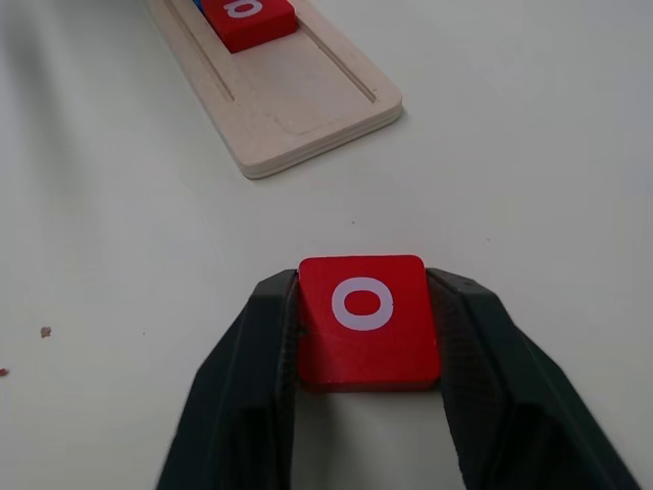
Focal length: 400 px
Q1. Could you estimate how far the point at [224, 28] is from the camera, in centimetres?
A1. Estimated at 15.6 cm.

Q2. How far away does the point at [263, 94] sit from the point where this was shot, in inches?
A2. I'd estimate 5.8 in.

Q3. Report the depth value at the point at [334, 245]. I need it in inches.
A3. Somewhere near 4.7 in.

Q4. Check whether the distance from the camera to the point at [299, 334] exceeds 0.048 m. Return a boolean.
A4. true

